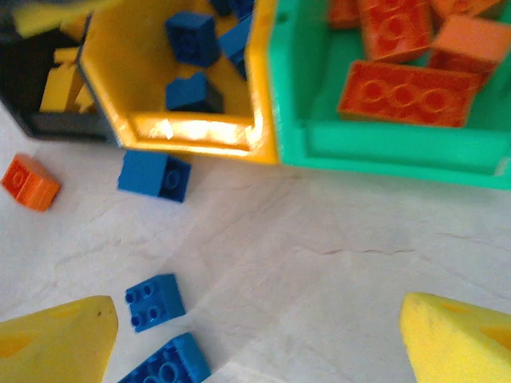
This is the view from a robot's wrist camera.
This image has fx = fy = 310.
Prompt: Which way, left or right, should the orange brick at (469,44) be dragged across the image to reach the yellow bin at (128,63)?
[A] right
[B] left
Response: B

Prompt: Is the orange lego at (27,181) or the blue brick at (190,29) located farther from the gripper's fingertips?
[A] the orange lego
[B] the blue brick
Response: A

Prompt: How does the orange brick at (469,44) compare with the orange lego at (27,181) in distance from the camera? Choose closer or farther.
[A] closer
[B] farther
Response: A

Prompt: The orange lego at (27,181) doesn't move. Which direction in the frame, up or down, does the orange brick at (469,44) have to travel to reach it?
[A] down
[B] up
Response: A

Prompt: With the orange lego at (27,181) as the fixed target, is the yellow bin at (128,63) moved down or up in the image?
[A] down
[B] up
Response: A

